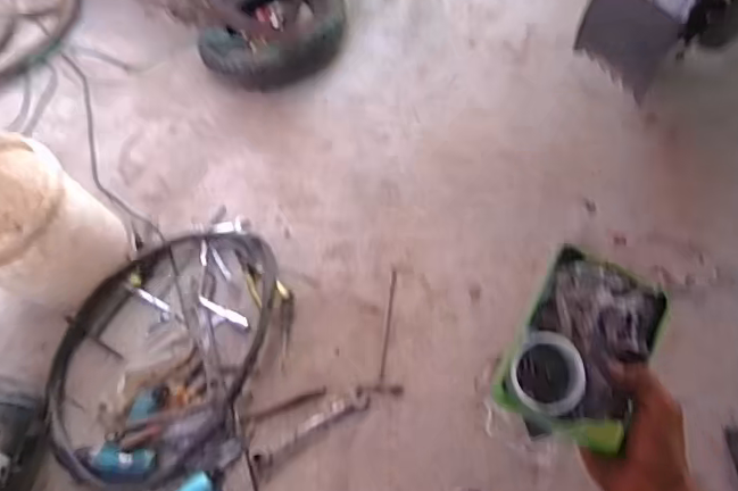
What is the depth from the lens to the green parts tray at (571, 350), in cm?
54.1
